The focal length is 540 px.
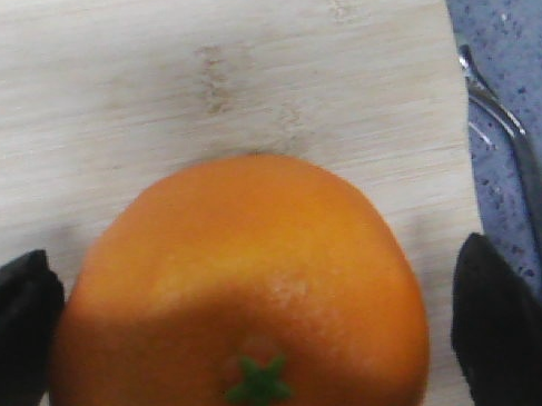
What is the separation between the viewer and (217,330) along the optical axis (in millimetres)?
88

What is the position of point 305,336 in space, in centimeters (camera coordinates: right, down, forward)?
(0.6, 2.1, 8.9)

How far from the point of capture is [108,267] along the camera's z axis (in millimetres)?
95

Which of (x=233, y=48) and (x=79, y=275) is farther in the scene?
(x=233, y=48)

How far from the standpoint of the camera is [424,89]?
15.3cm

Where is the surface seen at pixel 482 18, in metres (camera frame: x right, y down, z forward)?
(0.068, -0.059, 0.174)

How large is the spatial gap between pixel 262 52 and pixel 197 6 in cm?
2.2

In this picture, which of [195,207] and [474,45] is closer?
[195,207]

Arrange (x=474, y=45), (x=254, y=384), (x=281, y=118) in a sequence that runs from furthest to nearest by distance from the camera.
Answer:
(x=474, y=45)
(x=281, y=118)
(x=254, y=384)

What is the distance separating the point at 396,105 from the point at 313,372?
0.088 meters

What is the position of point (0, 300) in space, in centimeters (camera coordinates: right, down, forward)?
(-4.0, 1.4, 8.3)

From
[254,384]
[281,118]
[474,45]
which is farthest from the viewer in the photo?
[474,45]

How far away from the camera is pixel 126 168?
5.68 inches

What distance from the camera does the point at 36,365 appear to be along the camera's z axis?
0.092m

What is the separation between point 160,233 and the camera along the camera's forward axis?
94 millimetres

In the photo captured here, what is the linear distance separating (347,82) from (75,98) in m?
0.074

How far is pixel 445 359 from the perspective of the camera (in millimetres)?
148

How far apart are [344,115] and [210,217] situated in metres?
0.070

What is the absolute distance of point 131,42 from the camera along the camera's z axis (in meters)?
0.147

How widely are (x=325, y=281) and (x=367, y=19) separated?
92 mm

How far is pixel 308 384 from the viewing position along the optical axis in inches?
3.50

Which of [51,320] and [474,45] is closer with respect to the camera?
[51,320]

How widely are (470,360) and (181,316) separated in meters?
0.051
